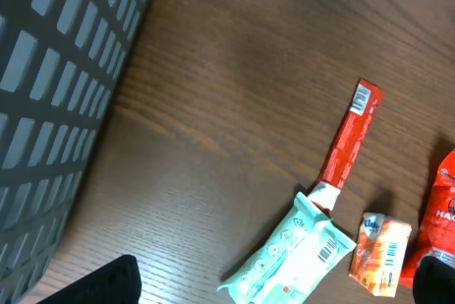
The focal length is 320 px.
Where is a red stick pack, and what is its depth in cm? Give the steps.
Pixel: (369, 95)
Edges: (319, 205), (373, 84)
Apparent size = sqrt((373 - 319)**2 + (205 - 84)**2) = 133 px
Actual size ~ 14.8 cm
Depth = focal length * actual size / apparent size = 320 * 14.8 / 133 = 35.6 cm
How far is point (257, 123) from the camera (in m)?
0.341
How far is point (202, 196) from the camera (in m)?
0.332
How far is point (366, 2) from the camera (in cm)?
36.0
